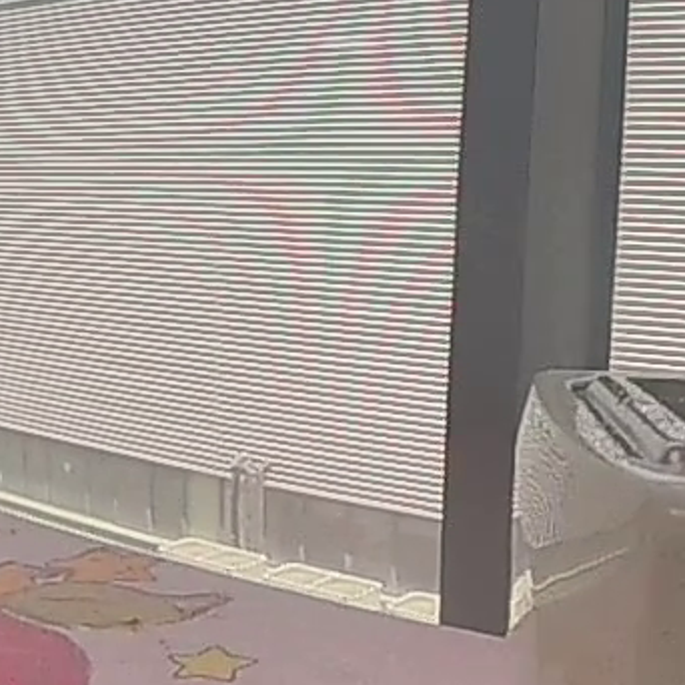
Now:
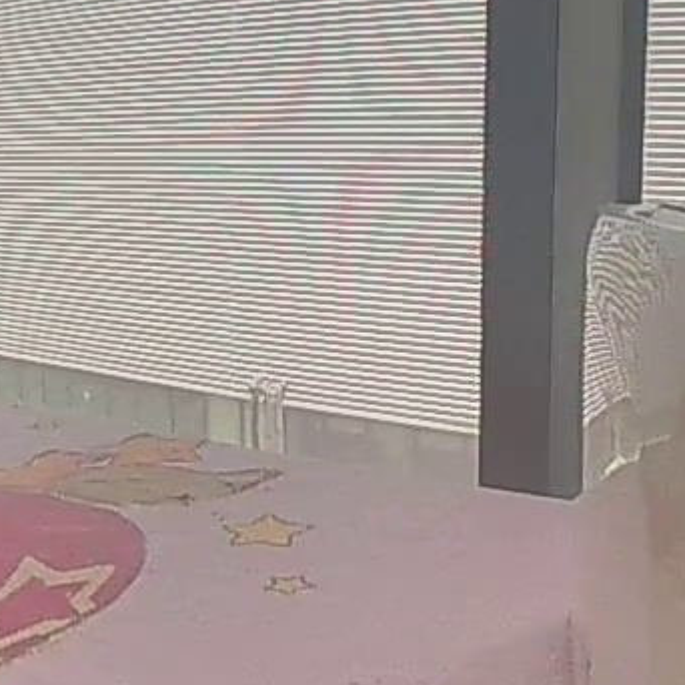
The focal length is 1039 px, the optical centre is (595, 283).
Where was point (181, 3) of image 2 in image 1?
[168, 86]
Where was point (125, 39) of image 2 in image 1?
[112, 118]
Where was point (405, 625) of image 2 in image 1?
out of view
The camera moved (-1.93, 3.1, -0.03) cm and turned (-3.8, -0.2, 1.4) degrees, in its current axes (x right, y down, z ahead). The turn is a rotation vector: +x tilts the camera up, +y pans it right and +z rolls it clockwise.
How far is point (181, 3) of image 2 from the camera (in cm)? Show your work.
Same point in image 1: (168, 86)
Lens distortion: too large to triangulate
Depth ≈ 107.9 cm
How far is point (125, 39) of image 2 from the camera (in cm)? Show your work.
Same point in image 1: (112, 118)
Lens distortion: too large to triangulate
Depth ≈ 112.2 cm
